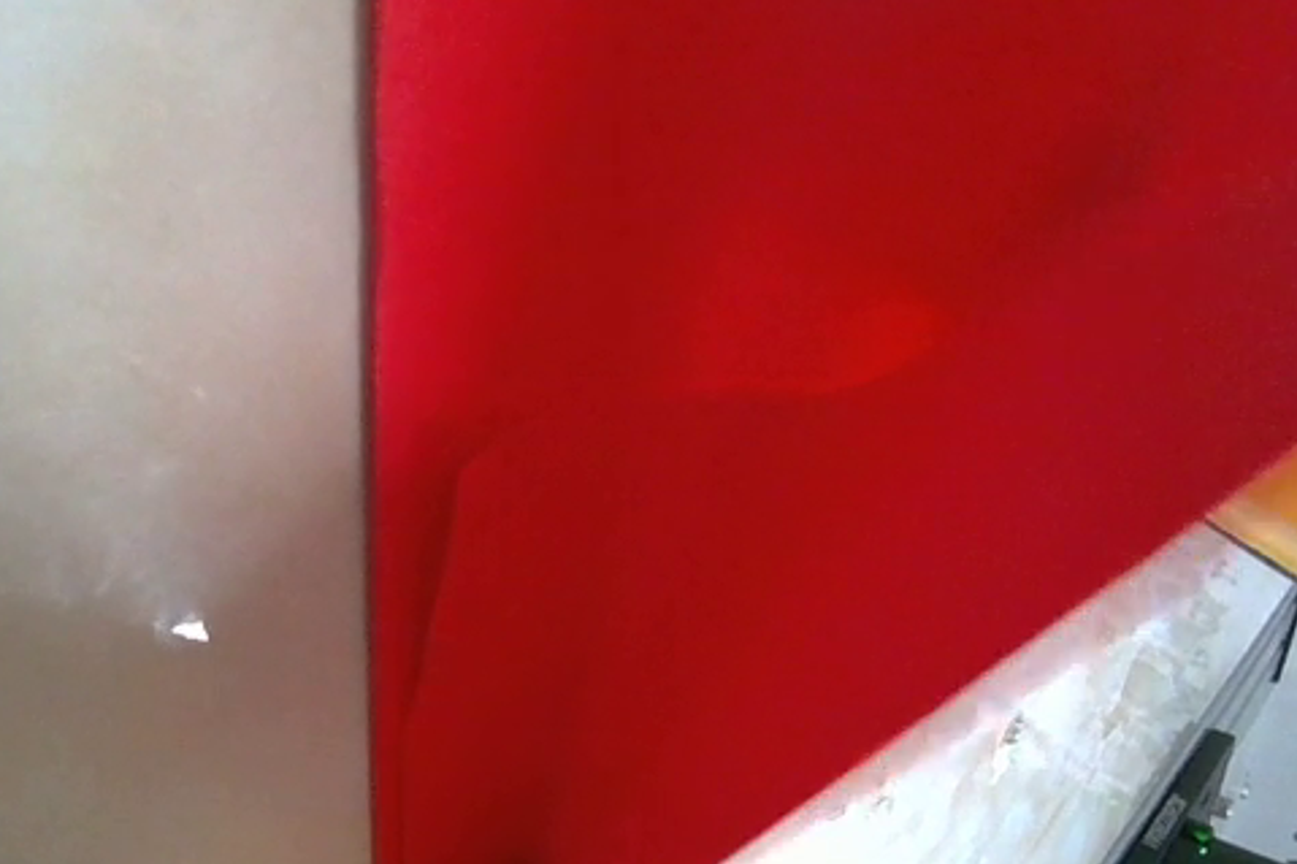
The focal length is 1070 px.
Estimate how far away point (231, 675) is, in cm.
6.6
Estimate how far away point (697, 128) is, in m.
0.070
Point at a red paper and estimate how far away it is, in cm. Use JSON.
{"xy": [859, 269], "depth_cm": 7.7}
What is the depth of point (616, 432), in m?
0.075
